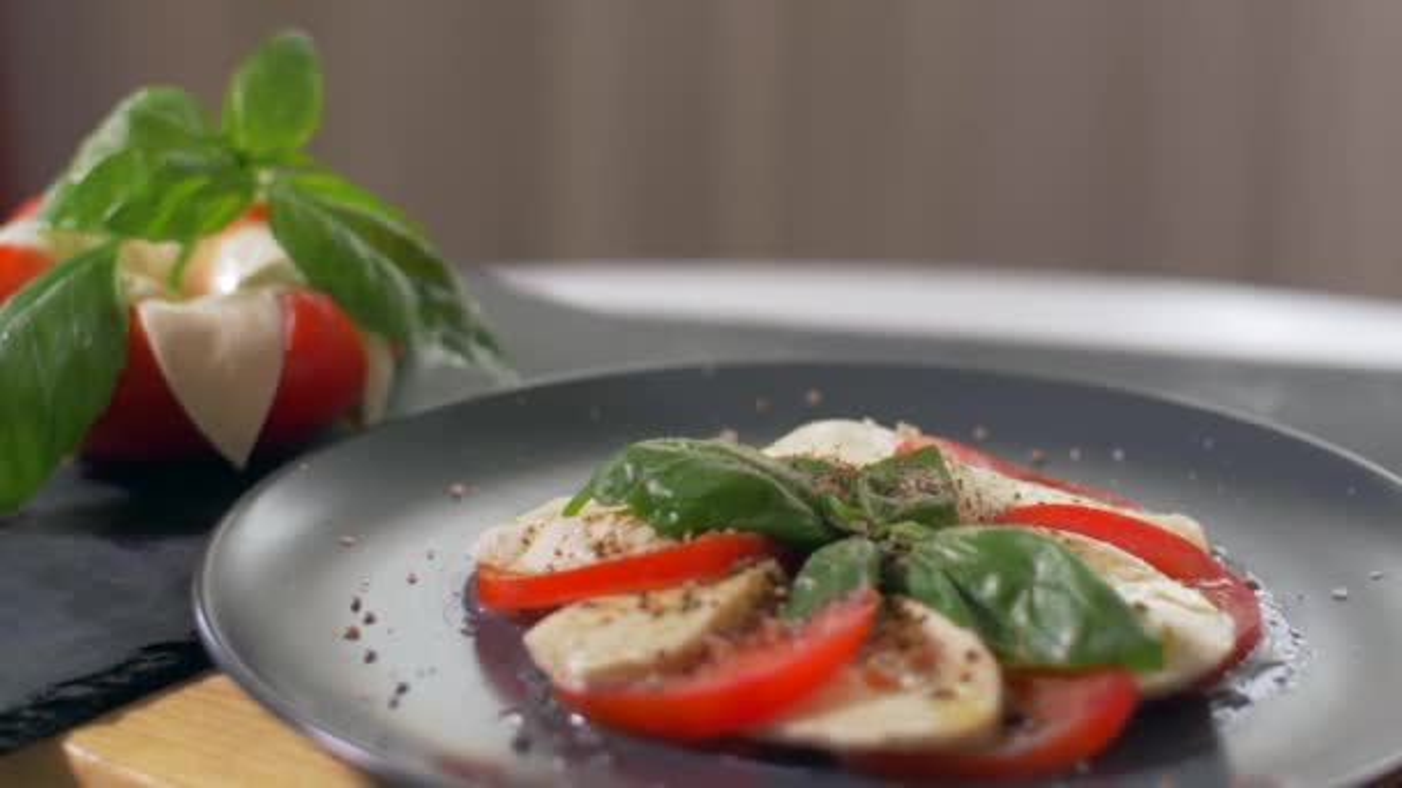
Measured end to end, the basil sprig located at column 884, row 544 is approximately 4 inches.
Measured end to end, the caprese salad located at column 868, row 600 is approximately 6 inches.
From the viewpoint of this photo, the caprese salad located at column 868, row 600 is 21 inches away.
